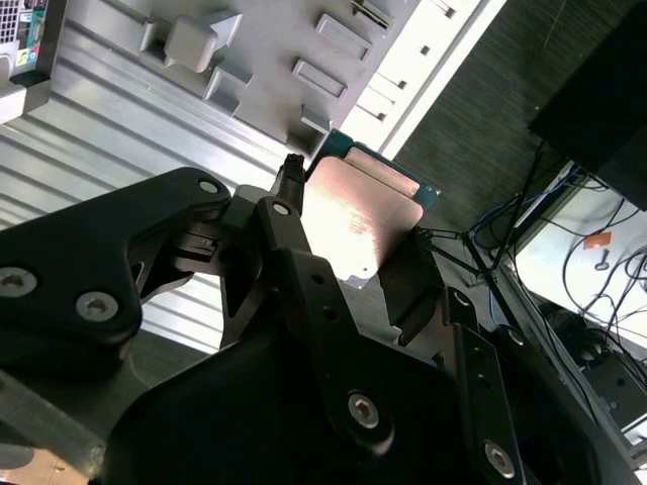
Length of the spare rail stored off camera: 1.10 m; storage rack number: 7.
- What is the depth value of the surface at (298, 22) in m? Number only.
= 0.389
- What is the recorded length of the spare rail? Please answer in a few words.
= 1.10 m
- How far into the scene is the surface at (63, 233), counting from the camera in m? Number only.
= 0.071
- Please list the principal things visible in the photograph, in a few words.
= Gripper, processor-like module, grey tray, ridged metal surface, cables
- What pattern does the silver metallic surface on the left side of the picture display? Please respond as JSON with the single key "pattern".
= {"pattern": "parallel ridges"}
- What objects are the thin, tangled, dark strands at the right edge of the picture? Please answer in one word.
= Cables
